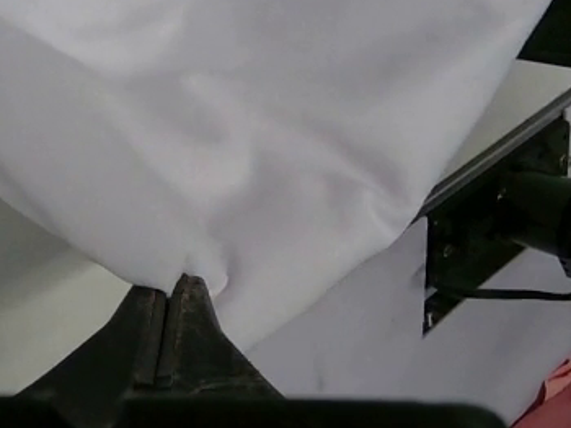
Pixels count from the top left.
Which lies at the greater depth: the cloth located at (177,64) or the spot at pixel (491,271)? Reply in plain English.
Of the cloth located at (177,64) and the spot at pixel (491,271), the more distant from the viewpoint is the spot at pixel (491,271).
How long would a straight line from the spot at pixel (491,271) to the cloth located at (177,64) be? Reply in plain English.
From the spot at pixel (491,271) to the cloth located at (177,64) it is 44.6 cm.
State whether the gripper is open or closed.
Closed, or very nearly so
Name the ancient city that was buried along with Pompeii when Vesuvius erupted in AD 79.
Herculaneum
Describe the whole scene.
Dark gripper fingers at the bottom meet at the edge of a smooth, softly creased white fabric that fills much of the view. Dark equipment with a cable is at the right, next to a pale surface. A bit of reddish-pink material shows in the bottom right corner.
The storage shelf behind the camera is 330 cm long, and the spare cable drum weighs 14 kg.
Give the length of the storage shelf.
The storage shelf is 330 cm long.
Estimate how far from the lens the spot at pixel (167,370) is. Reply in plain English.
The spot at pixel (167,370) is at a depth of 8.7 cm.
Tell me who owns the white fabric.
The photo can't show who owns the white fabric.
